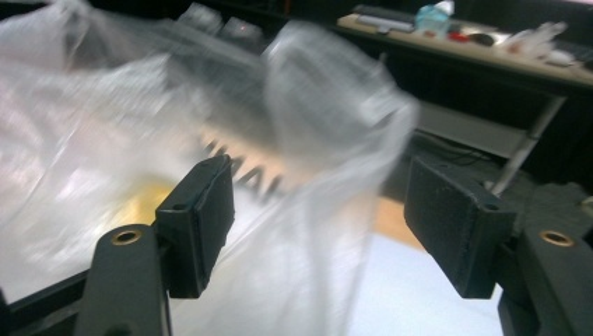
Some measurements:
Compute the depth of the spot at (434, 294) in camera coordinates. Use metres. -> 0.319 metres.
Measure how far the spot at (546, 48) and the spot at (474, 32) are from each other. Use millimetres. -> 238 millimetres.
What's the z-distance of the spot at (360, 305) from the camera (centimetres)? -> 30.0 centimetres.
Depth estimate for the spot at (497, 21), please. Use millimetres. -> 1222 millimetres.
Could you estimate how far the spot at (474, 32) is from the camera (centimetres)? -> 110.6 centimetres.
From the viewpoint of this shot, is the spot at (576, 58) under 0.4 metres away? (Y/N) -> N.
